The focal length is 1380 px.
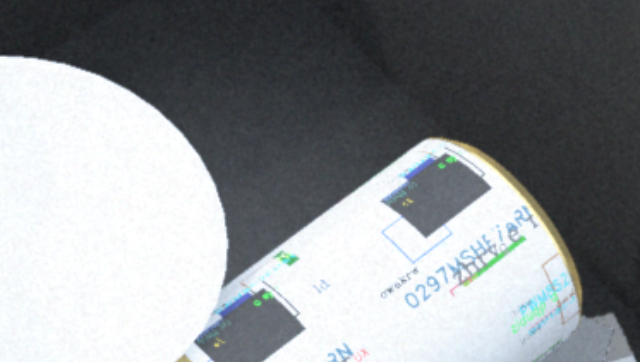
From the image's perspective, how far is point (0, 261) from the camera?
1.297ft

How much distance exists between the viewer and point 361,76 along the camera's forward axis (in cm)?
58.7

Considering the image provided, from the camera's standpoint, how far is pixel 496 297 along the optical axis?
0.381 m

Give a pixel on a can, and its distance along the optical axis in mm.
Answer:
(374, 335), 370 mm

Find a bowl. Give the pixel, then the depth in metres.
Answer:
(12, 235), 0.401 metres

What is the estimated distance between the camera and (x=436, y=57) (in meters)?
0.543

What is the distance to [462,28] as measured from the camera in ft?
1.689

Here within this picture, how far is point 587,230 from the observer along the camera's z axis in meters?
0.520

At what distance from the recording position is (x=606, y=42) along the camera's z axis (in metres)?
0.446
